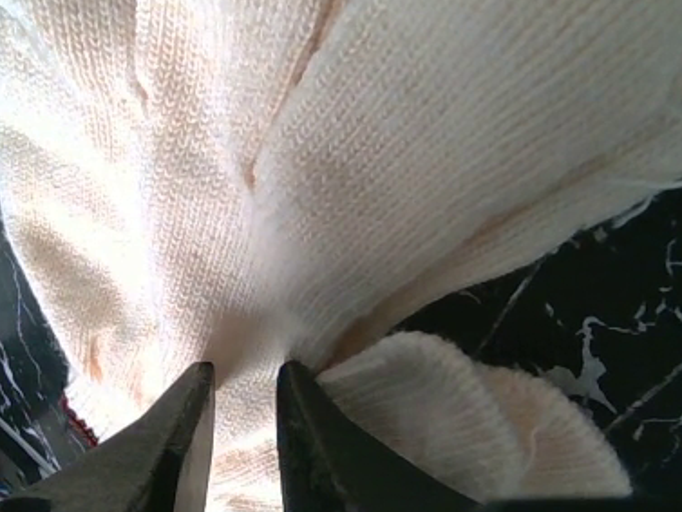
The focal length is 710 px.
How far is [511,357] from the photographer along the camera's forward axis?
0.12 meters

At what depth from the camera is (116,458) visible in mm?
86

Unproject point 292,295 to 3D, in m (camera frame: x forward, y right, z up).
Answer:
(0.124, -0.009, -0.007)

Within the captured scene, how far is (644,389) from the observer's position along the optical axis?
0.10 m

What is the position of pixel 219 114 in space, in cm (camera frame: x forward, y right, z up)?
(11.3, -2.0, 2.3)

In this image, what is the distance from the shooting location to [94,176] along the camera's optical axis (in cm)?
14.1

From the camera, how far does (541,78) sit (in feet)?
0.27

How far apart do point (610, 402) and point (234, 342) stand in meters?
0.07

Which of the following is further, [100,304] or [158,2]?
[100,304]

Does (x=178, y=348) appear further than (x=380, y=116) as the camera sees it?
Yes

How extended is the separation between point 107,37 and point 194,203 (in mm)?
32

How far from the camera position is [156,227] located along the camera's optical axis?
133 mm

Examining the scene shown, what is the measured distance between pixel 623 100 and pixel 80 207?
0.362 ft

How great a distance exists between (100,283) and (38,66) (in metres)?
0.06

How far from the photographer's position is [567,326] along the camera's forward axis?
0.344 feet

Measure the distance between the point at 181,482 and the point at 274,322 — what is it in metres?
0.05

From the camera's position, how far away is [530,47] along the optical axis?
8.2 centimetres

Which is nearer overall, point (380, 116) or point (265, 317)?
point (380, 116)

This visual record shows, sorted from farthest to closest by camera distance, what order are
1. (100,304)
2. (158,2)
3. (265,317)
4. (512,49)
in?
(100,304)
(265,317)
(158,2)
(512,49)

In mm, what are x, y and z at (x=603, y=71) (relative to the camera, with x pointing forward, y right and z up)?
(81, 28, 20)

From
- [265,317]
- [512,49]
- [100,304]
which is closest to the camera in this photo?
[512,49]

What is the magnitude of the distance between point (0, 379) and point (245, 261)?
0.29m

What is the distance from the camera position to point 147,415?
104 mm
